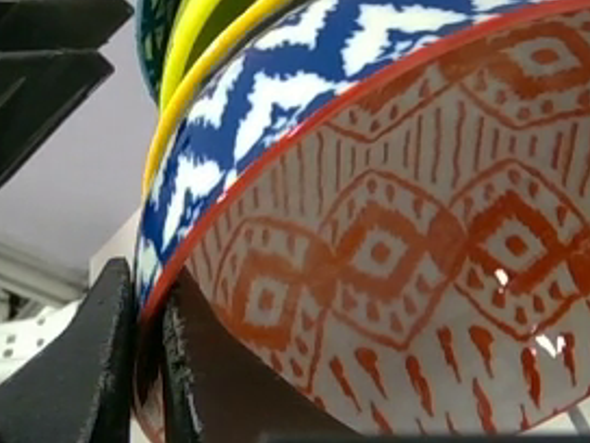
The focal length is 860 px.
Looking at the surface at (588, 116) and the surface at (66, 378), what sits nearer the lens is the surface at (66, 378).
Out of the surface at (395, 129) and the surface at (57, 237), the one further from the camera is the surface at (57, 237).
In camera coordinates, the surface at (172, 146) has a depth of 134 millimetres.
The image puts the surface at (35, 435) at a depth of 74 millimetres.
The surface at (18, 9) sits 429 millimetres from the camera.
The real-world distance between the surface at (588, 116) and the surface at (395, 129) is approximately 36 millimetres.
